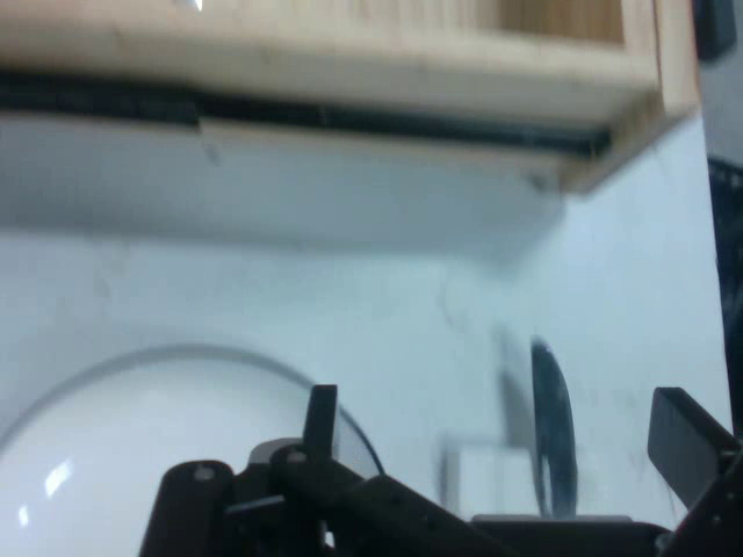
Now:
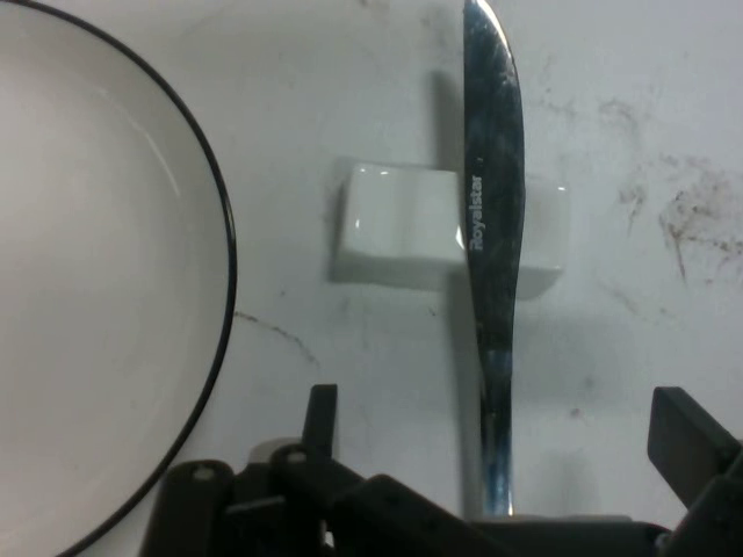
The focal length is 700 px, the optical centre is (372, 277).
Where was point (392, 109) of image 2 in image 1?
[475, 397]
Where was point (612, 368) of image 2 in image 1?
out of view
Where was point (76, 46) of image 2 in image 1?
[269, 372]
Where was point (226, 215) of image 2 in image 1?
hidden
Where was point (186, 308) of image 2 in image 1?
out of view
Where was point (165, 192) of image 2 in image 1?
hidden
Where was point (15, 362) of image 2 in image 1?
out of view
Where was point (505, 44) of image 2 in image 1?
[557, 368]
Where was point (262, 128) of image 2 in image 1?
[387, 414]
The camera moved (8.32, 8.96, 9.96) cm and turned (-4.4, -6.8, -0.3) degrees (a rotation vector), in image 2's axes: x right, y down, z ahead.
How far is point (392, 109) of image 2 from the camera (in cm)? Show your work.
In image 1: (475, 397)
Lens distortion: small
Without the rotation = (475, 397) rotated by (4.4, 6.8, 0.3) degrees = (560, 345)
Shift in y = 345 - 109 = 236 px
Pixels from centre = 345 - 277 = 68 px
Depth = (focal length · move down - pixels from centre · move ahead) / shift = (700 · 8.96 - 68 · 9.96) / 236 = (6272 - 677.28) / 236 = 5594.72 / 236 = 23.7 cm
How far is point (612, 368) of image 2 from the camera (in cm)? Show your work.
In image 1: out of view, so can't triangulate
Estimated depth ≈ 22.2 cm
